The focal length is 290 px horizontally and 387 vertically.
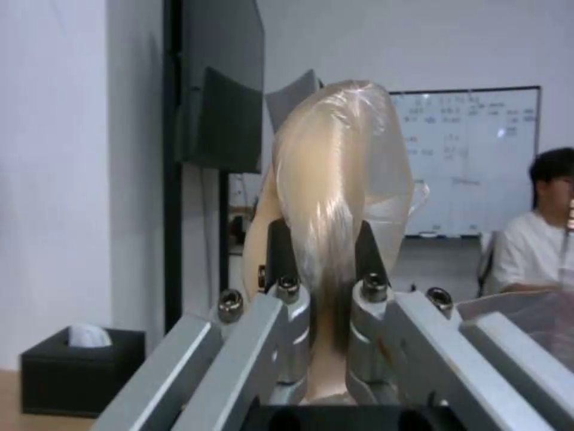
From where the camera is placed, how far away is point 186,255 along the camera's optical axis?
3.515 ft

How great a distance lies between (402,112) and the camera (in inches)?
106.21

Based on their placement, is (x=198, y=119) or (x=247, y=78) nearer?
(x=198, y=119)

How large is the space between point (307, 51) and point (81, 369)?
2715mm

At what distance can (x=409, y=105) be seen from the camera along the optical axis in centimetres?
270.9

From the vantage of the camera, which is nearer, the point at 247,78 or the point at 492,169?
the point at 247,78

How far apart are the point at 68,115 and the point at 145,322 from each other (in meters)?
0.464

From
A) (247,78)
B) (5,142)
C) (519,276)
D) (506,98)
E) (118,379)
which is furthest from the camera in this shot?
(506,98)

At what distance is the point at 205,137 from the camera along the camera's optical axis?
33.26 inches

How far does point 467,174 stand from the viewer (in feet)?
8.927

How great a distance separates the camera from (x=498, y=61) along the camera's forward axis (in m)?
2.665

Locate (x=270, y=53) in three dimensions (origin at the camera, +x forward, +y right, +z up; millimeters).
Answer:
(2835, -180, 1189)

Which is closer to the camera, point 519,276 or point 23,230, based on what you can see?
point 23,230

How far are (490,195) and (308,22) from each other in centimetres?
212.0

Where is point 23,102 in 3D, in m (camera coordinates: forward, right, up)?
(0.702, -0.646, 0.209)

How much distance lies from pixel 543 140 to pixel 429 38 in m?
1.268

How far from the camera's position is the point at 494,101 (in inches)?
104.51

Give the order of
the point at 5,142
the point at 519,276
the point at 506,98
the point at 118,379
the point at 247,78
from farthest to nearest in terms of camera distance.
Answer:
the point at 506,98 → the point at 519,276 → the point at 247,78 → the point at 5,142 → the point at 118,379

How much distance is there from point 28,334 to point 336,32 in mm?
2795

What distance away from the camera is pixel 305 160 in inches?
4.86

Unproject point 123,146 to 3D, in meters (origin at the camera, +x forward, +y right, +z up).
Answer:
(0.745, -0.425, 0.135)

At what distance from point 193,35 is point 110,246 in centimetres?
44.3

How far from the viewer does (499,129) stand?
267.2 cm
